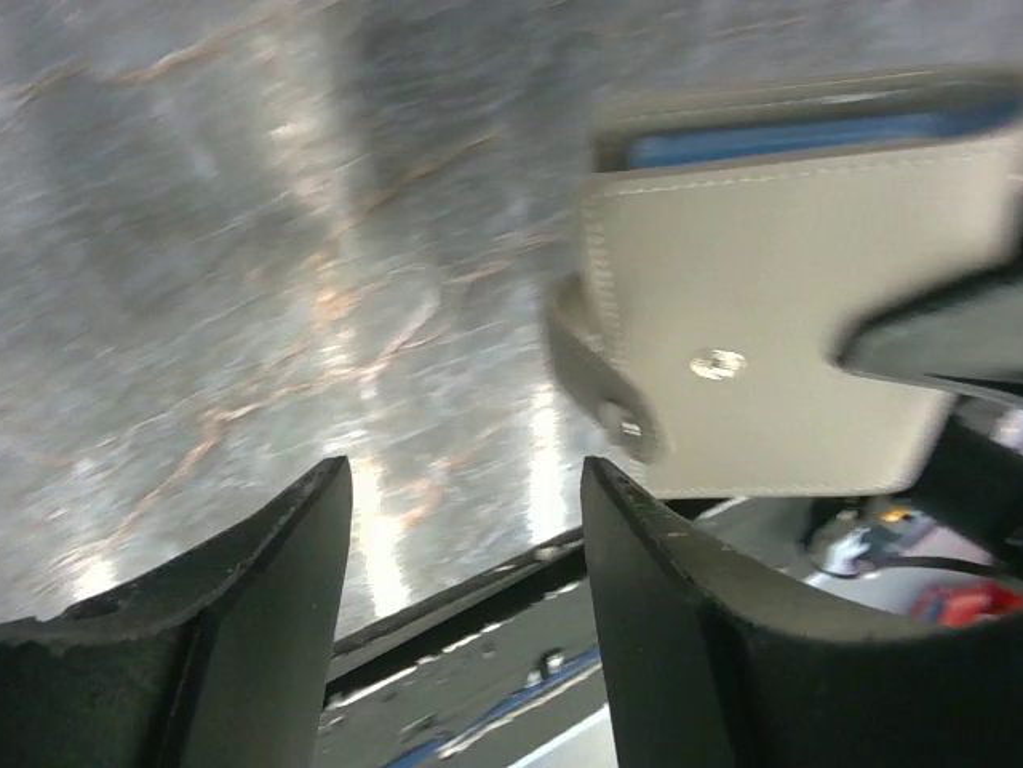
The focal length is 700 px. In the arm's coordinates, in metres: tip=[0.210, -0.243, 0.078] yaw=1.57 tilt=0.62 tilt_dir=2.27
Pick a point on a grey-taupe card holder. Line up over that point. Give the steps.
Grey-taupe card holder: at (748, 248)
Where the gripper would land: (347, 344)
Gap right in the picture ≈ 0.049 m
Gap up in the picture ≈ 0.048 m
Picture right, in the arm's axes = (cos(yaw), sin(yaw)) = (cos(1.57), sin(1.57)) = (0.001, 1.000)
Picture up, in the arm's axes = (-sin(yaw), cos(yaw)) = (-1.000, 0.001)
Move = gap right × picture right + gap up × picture up = 0.049 × (0.001, 1.000) + 0.048 × (-1.000, 0.001) = (-0.048, 0.049) m
Target = tip + move = (0.210, -0.243) + (-0.048, 0.049) = (0.162, -0.194) m
Length of the move = √((-0.048)² + 0.049²) = 0.069 m
Lined up before moving (within 0.02 m)? 0.069 ≥ 0.02, so no
